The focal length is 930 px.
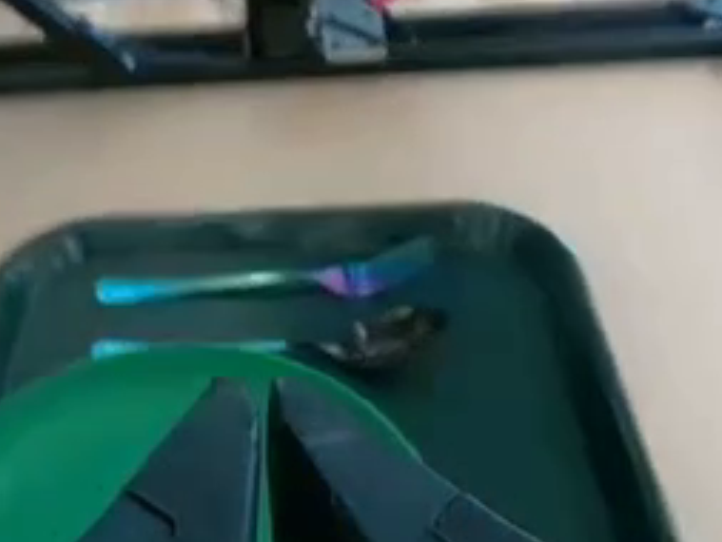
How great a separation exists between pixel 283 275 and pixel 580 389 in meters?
0.188

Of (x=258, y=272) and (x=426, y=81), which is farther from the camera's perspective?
(x=426, y=81)

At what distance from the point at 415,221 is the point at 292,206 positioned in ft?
0.291

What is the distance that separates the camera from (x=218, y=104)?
0.760 meters

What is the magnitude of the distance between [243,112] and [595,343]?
1.136 ft

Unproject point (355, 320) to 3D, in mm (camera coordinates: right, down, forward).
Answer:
(-6, 30, 572)

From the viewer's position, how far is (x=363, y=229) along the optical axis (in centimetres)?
62.6

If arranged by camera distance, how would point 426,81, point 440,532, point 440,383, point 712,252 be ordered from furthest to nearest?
point 426,81, point 712,252, point 440,383, point 440,532

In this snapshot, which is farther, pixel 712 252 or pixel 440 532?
pixel 712 252

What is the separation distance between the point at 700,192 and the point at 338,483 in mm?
646

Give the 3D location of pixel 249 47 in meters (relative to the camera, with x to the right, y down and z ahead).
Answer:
(-0.094, -0.187, 0.774)

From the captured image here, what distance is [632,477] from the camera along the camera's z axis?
1.575 feet

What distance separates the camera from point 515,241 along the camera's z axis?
2.027 ft

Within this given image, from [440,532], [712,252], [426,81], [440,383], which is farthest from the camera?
[426,81]

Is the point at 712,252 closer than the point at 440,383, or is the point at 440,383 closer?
the point at 440,383

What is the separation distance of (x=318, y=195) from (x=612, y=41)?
0.302 metres

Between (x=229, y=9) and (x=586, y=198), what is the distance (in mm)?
379

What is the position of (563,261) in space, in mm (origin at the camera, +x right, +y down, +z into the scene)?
(118, -6, 589)

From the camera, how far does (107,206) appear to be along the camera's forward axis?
65.5 cm

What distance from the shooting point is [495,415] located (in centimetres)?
52.7

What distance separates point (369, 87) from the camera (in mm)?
780

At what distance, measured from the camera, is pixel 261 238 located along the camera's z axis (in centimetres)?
61.9

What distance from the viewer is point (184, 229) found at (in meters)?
0.615
